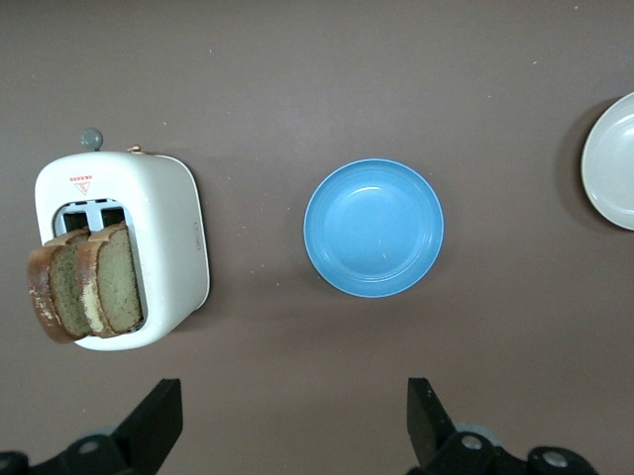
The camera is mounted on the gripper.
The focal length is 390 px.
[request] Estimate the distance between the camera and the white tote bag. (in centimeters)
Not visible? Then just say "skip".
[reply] skip
